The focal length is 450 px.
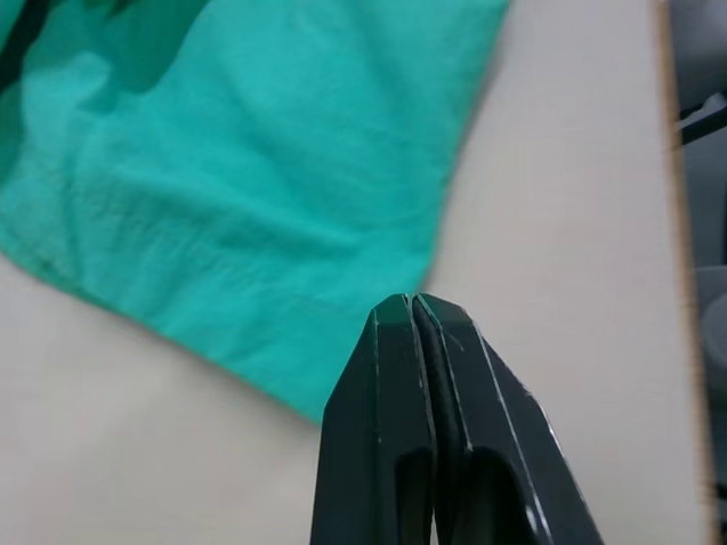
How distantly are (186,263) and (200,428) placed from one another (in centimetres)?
5.1

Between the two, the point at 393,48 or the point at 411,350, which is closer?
the point at 411,350

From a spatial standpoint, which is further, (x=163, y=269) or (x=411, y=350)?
(x=163, y=269)

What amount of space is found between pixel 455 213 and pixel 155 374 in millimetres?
100

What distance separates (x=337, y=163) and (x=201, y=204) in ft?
0.149

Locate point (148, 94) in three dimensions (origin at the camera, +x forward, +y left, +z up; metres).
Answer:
(0.167, 0.081, 0.067)

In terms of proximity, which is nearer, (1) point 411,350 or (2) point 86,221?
(1) point 411,350

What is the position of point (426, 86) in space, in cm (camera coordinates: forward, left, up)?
(13.5, -1.9, 5.6)

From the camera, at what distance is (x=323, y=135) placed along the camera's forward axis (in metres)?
0.149

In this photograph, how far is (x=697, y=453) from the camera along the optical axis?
0.112 metres

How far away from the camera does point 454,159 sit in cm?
13.8

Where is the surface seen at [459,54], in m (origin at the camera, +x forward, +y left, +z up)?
(0.136, -0.029, 0.067)

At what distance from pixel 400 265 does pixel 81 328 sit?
0.099m

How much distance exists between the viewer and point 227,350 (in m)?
0.122

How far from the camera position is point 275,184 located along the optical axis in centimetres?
14.8

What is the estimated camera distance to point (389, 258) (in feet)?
0.464

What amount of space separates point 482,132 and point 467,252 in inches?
1.59

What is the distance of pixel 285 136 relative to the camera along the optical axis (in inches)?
5.72

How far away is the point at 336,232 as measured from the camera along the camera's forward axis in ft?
0.467

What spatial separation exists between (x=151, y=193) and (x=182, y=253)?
23 mm

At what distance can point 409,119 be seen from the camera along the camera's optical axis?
14.3 cm
